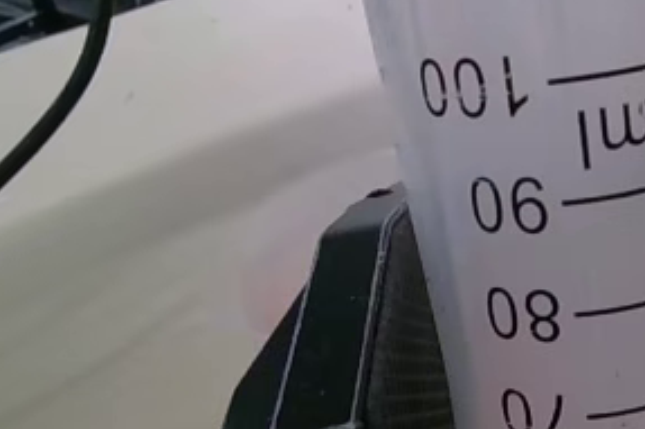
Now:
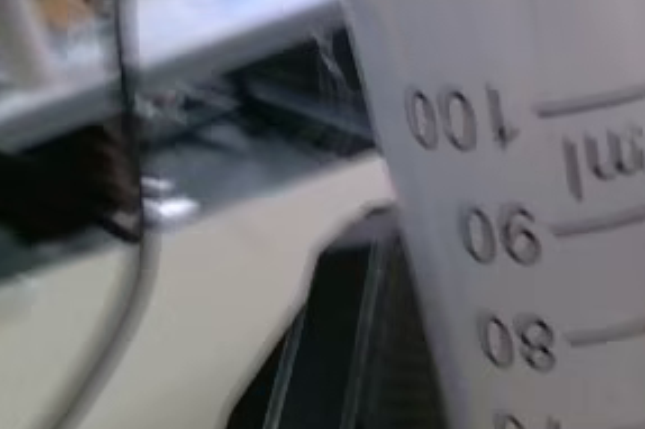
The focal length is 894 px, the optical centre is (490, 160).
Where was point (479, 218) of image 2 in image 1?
moved
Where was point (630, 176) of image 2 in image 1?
moved
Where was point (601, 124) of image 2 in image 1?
moved
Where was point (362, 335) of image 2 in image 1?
on the gripper
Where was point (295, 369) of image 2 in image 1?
on the gripper
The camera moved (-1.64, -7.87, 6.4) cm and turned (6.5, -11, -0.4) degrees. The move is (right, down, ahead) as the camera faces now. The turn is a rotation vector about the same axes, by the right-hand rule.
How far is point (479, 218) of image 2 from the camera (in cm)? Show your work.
Same point in image 1: it moved, so can't triangulate
Depth ≈ 7.5 cm
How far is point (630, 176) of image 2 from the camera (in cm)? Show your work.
Same point in image 1: it moved, so can't triangulate
Depth ≈ 7.3 cm
